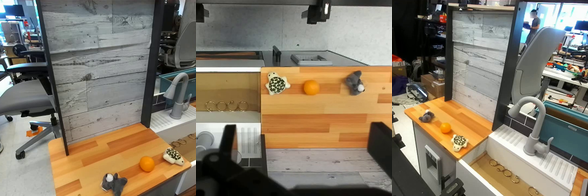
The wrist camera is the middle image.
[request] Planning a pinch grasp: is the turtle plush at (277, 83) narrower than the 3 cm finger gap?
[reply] No.
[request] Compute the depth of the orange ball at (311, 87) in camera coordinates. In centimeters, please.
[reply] 66.1
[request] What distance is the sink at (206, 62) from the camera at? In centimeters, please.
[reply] 75.8
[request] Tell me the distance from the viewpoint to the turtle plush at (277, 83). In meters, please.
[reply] 0.672
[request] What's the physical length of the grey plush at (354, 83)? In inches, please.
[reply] 2.4
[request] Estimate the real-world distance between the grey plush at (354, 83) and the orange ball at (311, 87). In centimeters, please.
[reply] 11.5
